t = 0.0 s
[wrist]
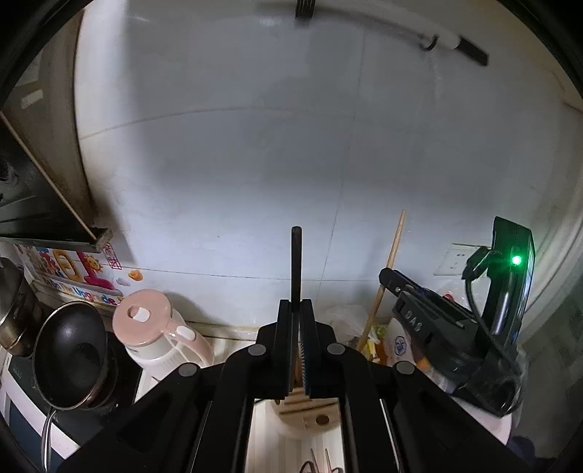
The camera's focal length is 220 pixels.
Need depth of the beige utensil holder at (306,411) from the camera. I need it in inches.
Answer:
10.2 inches
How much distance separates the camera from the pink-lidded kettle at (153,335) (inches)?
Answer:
11.8 inches
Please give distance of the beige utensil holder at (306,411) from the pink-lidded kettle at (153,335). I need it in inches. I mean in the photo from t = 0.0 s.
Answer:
10.6 inches
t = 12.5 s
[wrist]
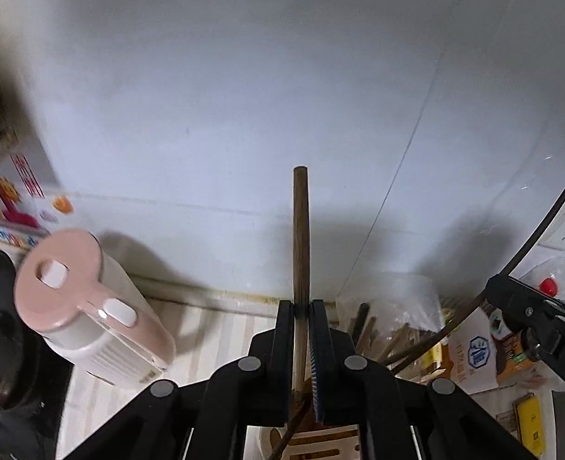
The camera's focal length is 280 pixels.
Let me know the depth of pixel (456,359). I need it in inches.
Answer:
12.2 inches
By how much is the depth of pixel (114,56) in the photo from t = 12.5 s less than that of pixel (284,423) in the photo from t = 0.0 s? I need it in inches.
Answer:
2.6 inches
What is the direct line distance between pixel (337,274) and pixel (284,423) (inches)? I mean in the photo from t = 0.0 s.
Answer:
11.3 inches
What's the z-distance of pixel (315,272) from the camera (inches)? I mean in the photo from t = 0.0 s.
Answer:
16.7 inches
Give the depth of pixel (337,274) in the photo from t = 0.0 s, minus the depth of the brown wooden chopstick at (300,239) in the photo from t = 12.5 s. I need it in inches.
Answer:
11.7 inches
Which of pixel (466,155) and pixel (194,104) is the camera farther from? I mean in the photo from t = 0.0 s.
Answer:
pixel (466,155)
